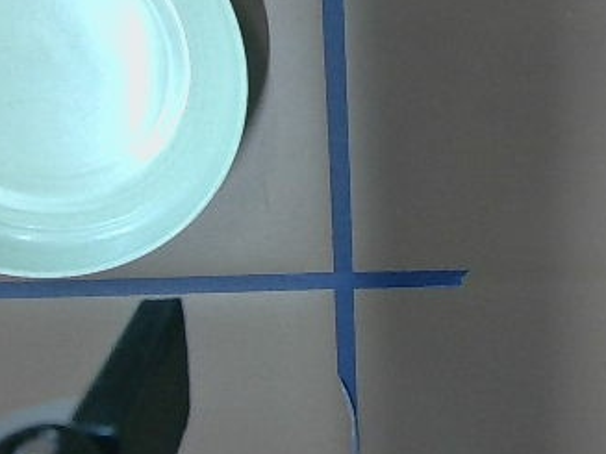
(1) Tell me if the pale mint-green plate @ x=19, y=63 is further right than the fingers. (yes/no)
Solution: No.
